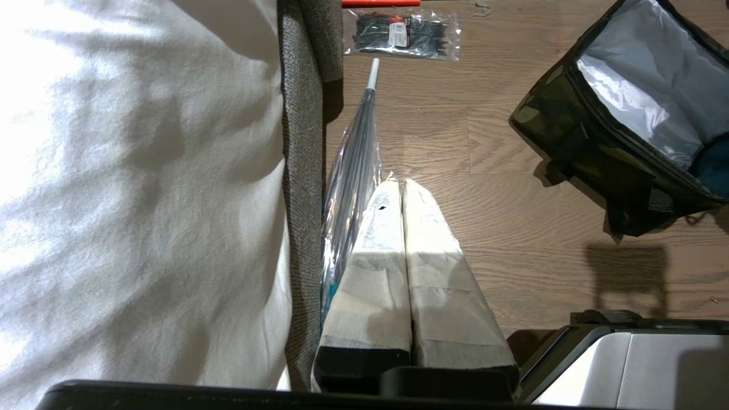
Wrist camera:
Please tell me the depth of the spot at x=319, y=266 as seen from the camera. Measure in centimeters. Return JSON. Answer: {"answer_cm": 45}
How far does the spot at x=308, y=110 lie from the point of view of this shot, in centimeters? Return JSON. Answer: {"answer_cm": 40}
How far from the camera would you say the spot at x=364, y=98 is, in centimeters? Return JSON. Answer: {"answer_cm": 62}
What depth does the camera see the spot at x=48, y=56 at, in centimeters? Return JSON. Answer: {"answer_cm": 12}
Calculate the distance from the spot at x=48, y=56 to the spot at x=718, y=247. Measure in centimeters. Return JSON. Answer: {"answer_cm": 83}
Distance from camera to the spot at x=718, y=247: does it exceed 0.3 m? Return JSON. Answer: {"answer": true}
